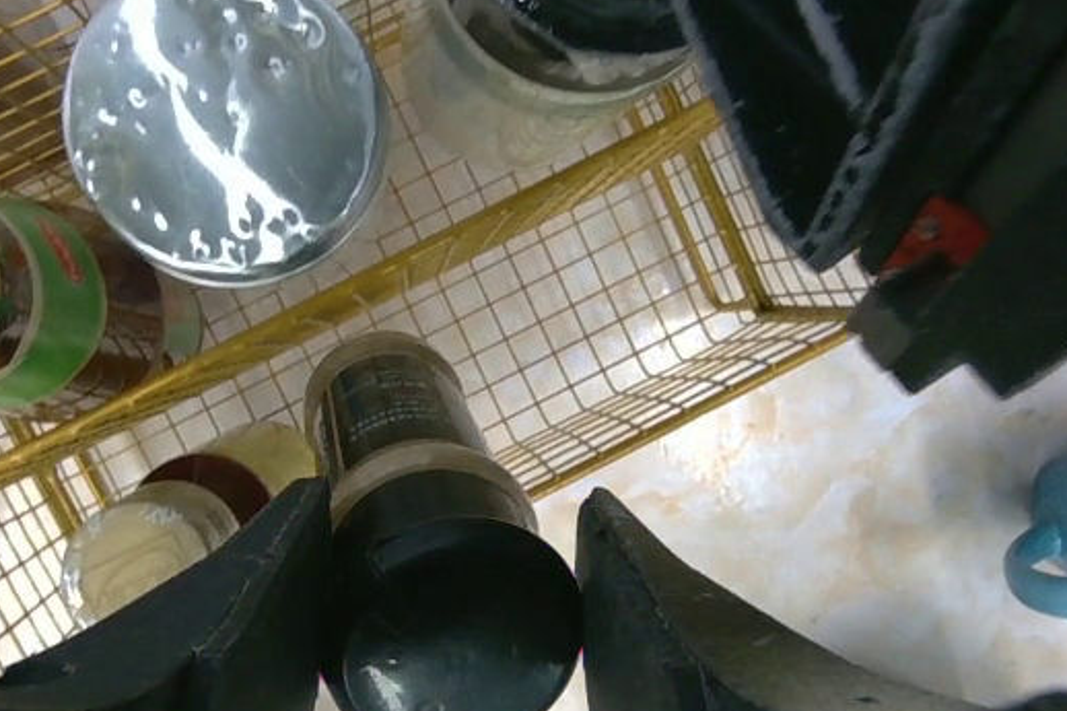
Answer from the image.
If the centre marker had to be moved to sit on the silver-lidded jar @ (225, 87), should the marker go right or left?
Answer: left
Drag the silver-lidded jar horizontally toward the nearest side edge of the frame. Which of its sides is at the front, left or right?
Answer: left
